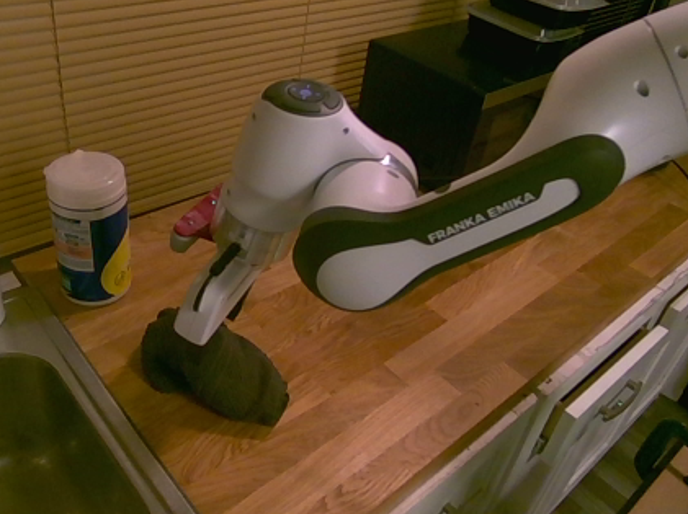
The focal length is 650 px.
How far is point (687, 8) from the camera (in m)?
0.466
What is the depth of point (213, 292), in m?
0.612
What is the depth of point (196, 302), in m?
0.611
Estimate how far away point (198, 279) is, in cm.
61.6
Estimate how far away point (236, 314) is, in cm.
80.8
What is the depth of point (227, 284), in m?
0.617
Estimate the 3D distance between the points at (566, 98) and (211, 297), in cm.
34.6
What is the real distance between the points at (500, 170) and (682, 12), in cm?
16.9
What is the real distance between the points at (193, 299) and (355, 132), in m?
0.218
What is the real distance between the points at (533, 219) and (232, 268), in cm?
28.1
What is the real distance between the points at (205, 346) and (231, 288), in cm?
12.3
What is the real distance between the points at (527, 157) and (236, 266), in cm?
29.0
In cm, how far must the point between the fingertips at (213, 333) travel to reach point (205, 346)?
6.9
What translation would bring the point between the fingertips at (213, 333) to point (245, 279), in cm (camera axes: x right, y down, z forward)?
4.3, -7.7, -10.5
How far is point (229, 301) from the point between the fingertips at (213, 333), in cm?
14.4
